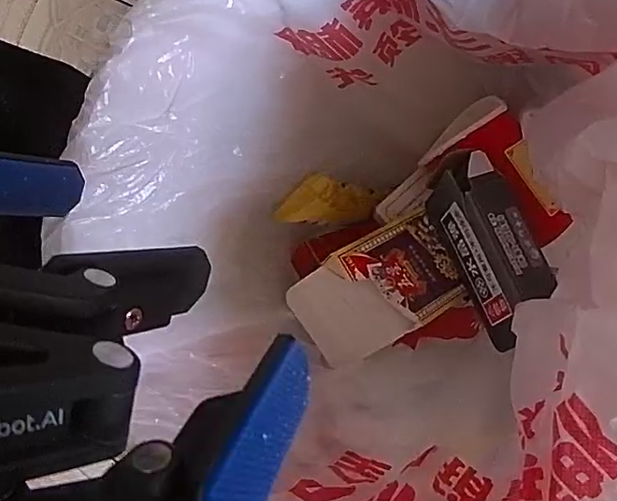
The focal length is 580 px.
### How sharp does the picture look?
Somewhat soft and grainy

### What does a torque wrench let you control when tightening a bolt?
How much turning force is applied

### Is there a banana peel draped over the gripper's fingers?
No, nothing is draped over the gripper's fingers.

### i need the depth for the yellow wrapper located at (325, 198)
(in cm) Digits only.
33

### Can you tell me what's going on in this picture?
A black gripper with blue-padded fingers is over a whitish plastic bag with red printing, which holds a few discarded small boxes and a crumpled yellow piece.

